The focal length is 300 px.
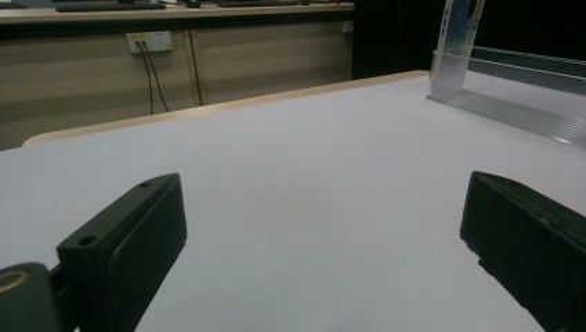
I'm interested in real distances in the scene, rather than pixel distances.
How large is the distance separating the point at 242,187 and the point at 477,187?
0.211 meters

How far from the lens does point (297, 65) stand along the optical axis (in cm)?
174.1

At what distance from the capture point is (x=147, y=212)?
0.239 ft

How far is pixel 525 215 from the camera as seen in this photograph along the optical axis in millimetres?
72

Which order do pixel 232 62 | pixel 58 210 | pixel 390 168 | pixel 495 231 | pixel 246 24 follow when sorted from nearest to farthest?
pixel 495 231 → pixel 58 210 → pixel 390 168 → pixel 246 24 → pixel 232 62

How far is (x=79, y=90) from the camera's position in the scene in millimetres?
1192

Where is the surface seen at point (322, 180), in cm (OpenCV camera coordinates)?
(2.7, 1.3, 28.2)

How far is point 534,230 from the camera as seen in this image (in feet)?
0.228

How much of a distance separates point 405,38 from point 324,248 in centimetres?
134.7

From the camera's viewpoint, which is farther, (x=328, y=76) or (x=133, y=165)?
(x=328, y=76)

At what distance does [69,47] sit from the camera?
1.123 metres

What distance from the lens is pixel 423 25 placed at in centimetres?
122.2

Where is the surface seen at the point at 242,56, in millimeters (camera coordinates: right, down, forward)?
(-261, -564, 1532)

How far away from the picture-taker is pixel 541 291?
6.8cm

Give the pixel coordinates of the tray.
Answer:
(525, 115)

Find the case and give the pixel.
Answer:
(456, 47)

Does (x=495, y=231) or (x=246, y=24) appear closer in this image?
(x=495, y=231)

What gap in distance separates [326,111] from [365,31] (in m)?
1.128

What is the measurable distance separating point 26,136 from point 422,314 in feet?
4.932
